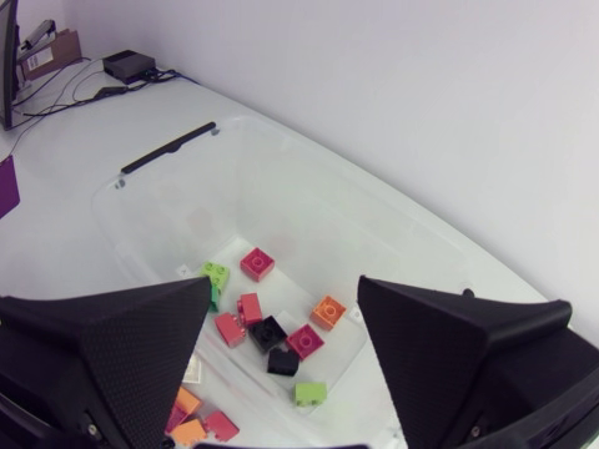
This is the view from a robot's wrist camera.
1. How far away does the spot at pixel (110, 74) sit from the point where this was shot (centimetres)? Round it. Answer in a sentence.
That's 73 cm.
2. Looking at this photo, is the spot at pixel (99, 152) or the spot at pixel (311, 415) farther from where the picture was taken? Answer in a sentence.
The spot at pixel (99, 152) is further.
3. depth from camera for the spot at pixel (434, 160)
Use centimetres. Round it. Answer in a sentence.
The spot at pixel (434, 160) sits about 45 cm away.
4. Work out how far the spot at pixel (413, 312) is from the camera's viewpoint. Use centimetres. Round it. Answer in a sentence.
It's 7 cm away.
5. Estimate the distance from the camera to the spot at pixel (432, 146). Use centimetres. Round it. Tell me briefly.
Looks like 44 cm.
6. Let me know the depth of the spot at pixel (207, 13). Use centimetres. Round it. Tell me briefly.
54 cm from the camera.
